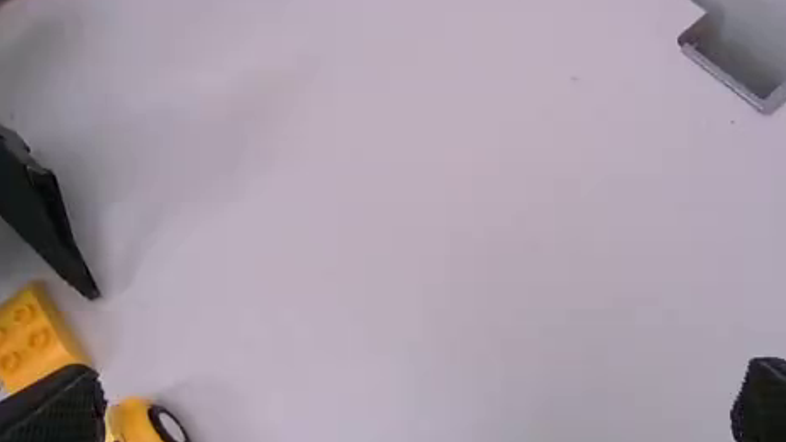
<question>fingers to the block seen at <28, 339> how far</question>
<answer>About 29.5 cm from the block seen at <28, 339>.</answer>
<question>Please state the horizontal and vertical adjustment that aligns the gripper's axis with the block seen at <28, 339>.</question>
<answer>It's 18.9 cm left and 14.4 cm down in the gripper's frame.</answer>
